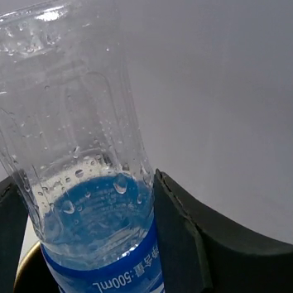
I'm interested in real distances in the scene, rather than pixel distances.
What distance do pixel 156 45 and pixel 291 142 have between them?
0.280 metres

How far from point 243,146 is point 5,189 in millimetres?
469

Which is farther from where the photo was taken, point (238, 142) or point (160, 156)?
point (160, 156)

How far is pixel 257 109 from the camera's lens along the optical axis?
19.18 inches

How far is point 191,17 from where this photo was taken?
511 mm

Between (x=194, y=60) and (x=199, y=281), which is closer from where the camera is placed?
(x=199, y=281)

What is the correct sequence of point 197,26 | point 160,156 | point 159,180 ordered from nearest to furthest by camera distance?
point 159,180
point 197,26
point 160,156

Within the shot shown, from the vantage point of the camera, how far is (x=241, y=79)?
19.24 inches

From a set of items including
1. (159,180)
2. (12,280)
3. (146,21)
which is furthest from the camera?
(146,21)

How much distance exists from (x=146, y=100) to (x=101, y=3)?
21.2 centimetres

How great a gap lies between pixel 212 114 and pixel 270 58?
0.140 m

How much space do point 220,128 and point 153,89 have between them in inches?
6.43

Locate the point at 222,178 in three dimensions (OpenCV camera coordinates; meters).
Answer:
(0.133, 0.057, 0.601)

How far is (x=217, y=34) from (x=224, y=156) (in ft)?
0.663

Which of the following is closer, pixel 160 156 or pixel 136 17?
pixel 136 17

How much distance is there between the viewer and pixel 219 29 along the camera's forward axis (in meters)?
0.482

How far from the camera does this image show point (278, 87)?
45.0 cm

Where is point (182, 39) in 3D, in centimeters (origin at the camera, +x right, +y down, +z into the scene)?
(5.8, -17.6, 54.1)

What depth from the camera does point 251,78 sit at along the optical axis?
475 mm

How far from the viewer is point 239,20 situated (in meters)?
0.455

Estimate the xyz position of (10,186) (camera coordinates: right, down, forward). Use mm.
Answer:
(-52, 15, 118)

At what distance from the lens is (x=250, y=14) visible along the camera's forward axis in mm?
441

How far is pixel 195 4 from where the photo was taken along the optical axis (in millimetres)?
498
